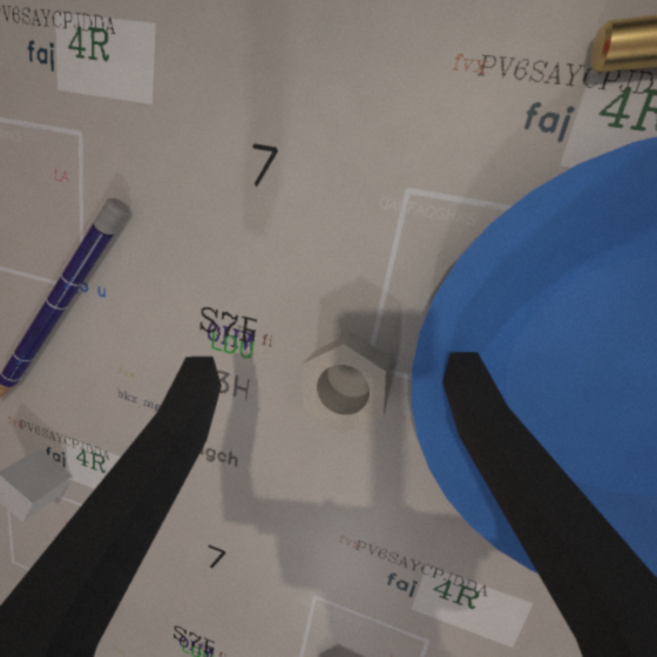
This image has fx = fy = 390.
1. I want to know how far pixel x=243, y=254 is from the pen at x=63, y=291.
I get 3.6 inches.
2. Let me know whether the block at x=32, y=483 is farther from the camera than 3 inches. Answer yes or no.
yes
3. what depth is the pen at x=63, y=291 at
Its depth is about 7.1 inches.
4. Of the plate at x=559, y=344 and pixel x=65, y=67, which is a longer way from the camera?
I'd go with pixel x=65, y=67.
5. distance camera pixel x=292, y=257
Around 6.2 inches.
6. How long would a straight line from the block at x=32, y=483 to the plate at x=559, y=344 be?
~10.4 inches
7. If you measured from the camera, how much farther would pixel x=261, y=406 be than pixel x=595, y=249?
By about 2.2 inches.
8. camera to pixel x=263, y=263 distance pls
It's roughly 6.4 inches from the lens.
